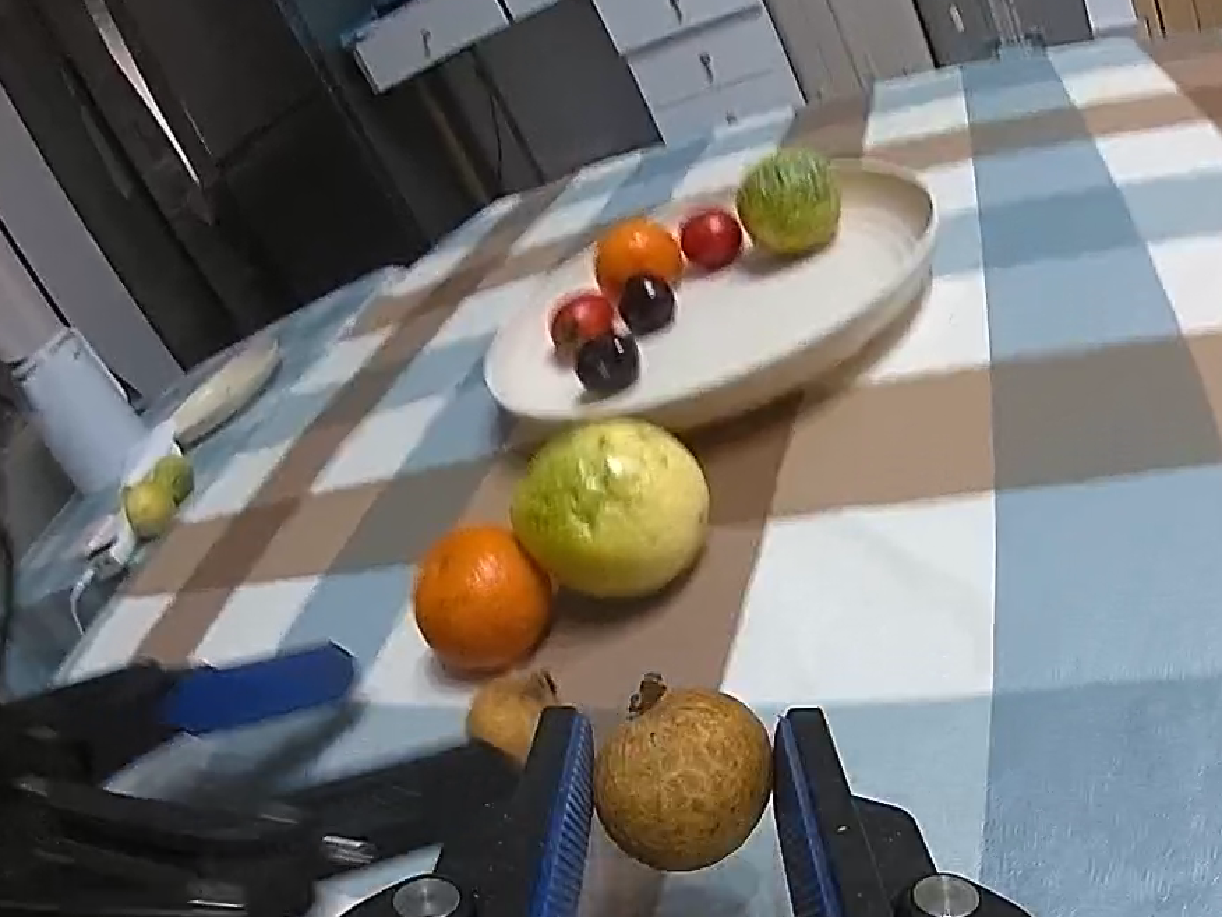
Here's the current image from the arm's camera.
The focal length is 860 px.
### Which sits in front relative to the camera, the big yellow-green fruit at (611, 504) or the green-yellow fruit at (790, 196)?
The big yellow-green fruit.

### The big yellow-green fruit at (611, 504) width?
5.3 cm.

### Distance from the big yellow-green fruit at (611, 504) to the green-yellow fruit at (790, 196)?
19.2 cm.

